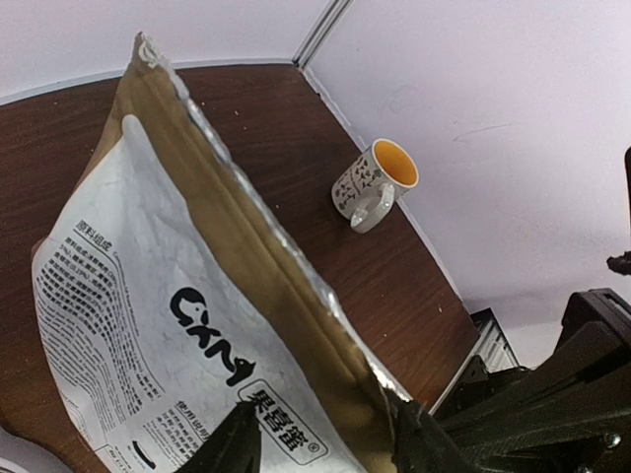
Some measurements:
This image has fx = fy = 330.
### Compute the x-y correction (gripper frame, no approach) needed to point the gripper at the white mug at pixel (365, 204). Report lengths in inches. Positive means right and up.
[2.2, -2.3]

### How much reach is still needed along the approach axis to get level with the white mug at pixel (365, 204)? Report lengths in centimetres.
40.9

